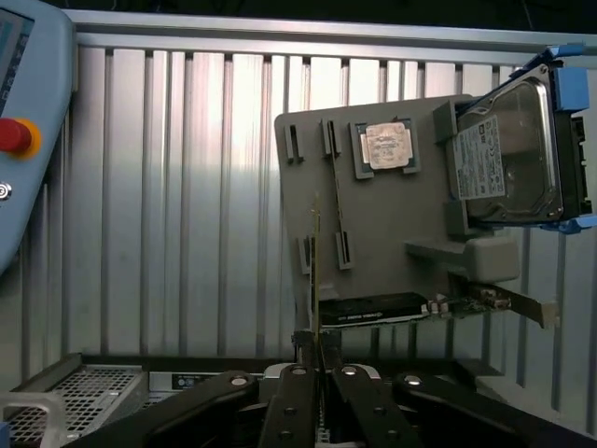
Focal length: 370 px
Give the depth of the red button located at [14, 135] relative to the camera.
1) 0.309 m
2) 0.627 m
1) 0.309 m
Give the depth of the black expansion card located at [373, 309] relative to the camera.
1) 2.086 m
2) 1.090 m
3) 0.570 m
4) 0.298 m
4) 0.298 m
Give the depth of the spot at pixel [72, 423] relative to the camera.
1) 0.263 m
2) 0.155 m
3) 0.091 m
1) 0.263 m
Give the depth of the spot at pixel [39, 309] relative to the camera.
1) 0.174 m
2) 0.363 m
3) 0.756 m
2) 0.363 m
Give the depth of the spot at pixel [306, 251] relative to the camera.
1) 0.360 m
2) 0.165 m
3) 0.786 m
1) 0.360 m
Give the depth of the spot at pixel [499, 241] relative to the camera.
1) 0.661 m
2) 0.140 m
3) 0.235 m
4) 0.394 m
3) 0.235 m
